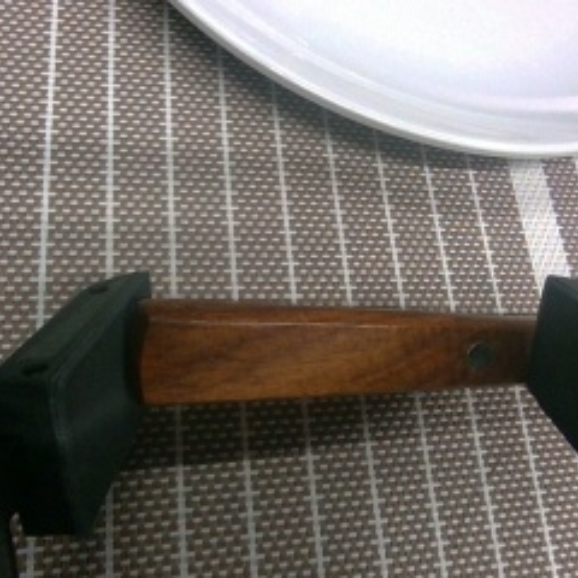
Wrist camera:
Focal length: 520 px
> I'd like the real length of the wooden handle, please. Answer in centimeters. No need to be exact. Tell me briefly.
It comes to about 7 cm.
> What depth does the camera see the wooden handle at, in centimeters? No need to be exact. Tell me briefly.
Roughly 8 cm.
